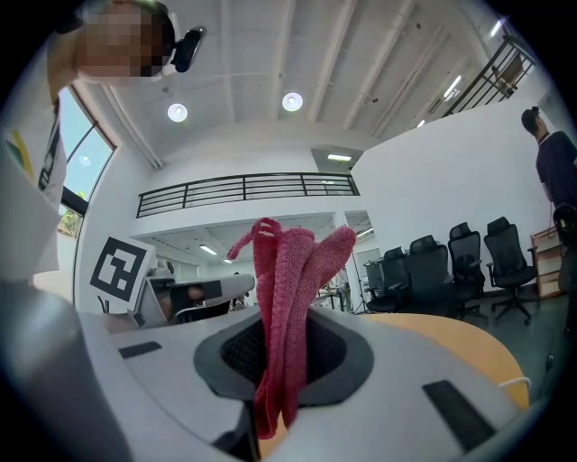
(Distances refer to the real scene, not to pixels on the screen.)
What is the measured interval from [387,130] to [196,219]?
7954 millimetres

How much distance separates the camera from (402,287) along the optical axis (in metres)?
1.275

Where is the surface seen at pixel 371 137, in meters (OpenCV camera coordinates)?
(3.881, -4.431, 4.730)

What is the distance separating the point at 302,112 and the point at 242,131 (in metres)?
2.296

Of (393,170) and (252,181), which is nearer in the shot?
(393,170)

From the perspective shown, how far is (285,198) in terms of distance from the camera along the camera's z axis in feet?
10.464

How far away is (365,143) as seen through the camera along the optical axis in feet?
14.882

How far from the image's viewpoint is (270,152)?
3.831 meters

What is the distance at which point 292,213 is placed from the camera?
10.219 feet

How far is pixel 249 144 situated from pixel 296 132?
172.4 centimetres

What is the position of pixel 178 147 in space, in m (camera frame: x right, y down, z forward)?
(-3.469, -2.909, 3.325)

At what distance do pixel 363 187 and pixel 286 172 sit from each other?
2.194 meters

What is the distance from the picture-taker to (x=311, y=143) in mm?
4058

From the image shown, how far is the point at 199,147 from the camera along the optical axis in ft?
11.321

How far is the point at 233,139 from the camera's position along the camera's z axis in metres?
3.686

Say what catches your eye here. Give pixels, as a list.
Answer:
- cloth [286,299]

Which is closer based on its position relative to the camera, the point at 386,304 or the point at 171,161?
the point at 386,304

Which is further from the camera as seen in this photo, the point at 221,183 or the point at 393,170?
the point at 221,183
